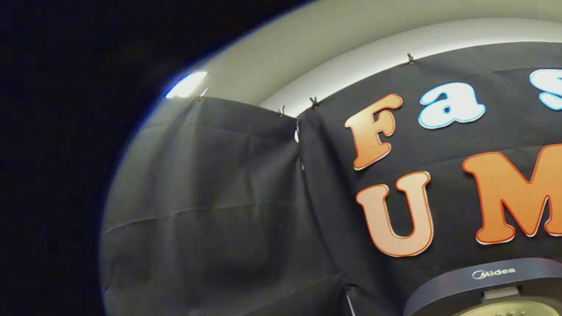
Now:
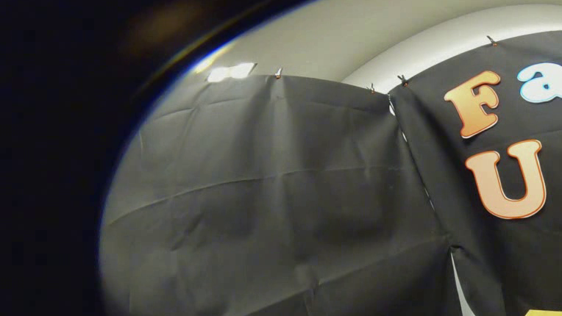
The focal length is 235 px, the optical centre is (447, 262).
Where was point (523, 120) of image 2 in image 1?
[416, 148]
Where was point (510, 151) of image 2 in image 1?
[399, 184]
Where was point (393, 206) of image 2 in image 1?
[281, 244]
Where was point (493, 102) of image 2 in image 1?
[389, 129]
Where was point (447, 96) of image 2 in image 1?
[348, 123]
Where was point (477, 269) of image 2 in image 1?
[374, 307]
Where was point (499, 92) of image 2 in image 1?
[398, 117]
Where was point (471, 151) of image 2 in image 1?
[362, 183]
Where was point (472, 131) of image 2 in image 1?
[364, 163]
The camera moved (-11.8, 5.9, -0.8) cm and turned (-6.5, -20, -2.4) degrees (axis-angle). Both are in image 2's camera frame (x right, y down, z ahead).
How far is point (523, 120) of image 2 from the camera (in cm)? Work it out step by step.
In image 1: (416, 148)
Lens distortion: too large to triangulate
Depth by eye: about 64.9 cm
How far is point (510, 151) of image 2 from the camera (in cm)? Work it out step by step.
In image 1: (399, 184)
Lens distortion: too large to triangulate
Depth by eye: about 73.1 cm
